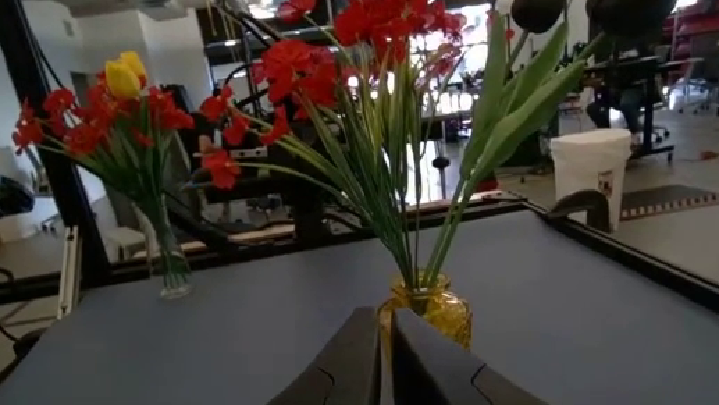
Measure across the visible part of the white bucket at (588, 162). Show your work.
Real size ≈ 40.4 cm
Opposite edges: (554, 179), (623, 179)
Size in pixels = 623 - 554 = 69 px
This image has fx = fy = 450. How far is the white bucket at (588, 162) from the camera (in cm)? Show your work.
Distance = focal length * real size / size in pixels = 450 * 40.4 / 69 = 263.5 cm
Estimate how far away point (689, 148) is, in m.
4.26
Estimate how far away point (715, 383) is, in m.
0.33
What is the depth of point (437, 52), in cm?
37.2
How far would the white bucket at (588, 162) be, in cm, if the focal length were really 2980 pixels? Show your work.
Distance = focal length * real size / size in pixels = 2980 * 40.4 / 69 = 1744.8 cm
